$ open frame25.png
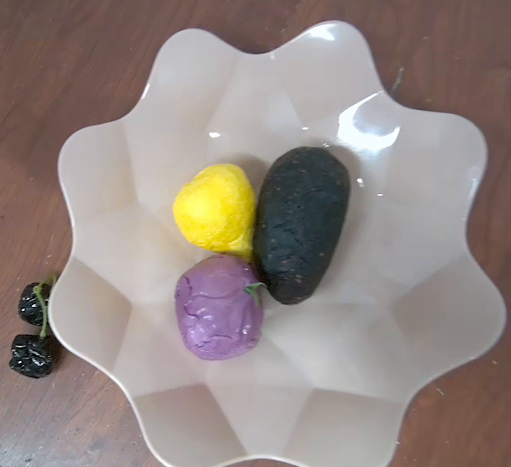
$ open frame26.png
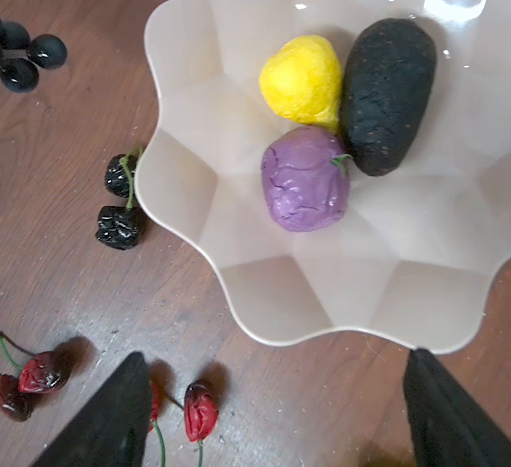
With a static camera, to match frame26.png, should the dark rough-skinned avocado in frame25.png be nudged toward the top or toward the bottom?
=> Toward the top.
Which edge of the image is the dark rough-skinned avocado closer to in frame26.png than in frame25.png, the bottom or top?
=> Top.
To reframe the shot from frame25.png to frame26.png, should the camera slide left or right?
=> Left.
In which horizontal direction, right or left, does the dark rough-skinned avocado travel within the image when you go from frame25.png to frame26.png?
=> Right.
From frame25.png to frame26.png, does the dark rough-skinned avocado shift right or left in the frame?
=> Right.
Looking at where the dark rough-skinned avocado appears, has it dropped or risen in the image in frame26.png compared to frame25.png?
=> Risen.
